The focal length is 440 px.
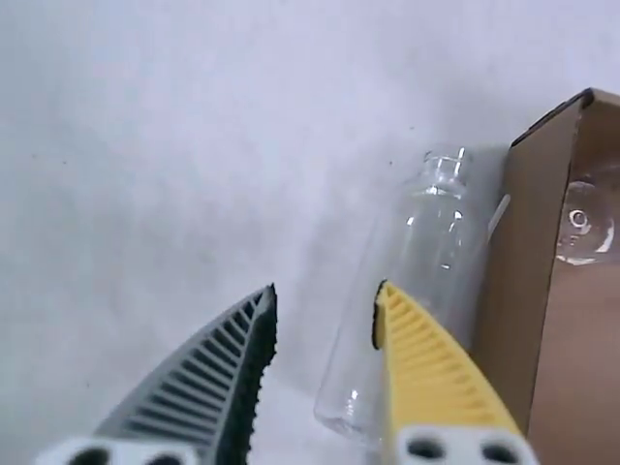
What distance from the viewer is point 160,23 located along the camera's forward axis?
0.628 ft

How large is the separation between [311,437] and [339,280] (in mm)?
60

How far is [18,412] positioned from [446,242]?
0.174 meters

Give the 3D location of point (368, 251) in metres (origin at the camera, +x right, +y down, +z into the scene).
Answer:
(0.024, 0.007, 0.180)

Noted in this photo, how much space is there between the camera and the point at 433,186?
0.617 ft

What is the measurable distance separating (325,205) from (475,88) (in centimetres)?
8.9

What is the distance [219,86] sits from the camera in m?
0.188

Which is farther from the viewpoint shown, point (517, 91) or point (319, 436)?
point (517, 91)

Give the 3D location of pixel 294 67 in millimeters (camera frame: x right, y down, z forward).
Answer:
(-7, -74, 193)

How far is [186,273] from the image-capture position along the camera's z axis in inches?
6.73

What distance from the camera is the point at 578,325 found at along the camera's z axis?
0.181m

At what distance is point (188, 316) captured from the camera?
168mm

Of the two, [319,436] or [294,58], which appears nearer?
[319,436]

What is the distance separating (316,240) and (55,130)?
114mm

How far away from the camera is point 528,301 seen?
0.463ft

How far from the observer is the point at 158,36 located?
19.0 cm

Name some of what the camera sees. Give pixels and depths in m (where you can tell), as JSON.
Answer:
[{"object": "cardboard box", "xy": [543, 319]}, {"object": "capless bottle", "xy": [426, 262], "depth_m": 0.181}, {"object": "desk", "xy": [145, 145], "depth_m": 0.179}]
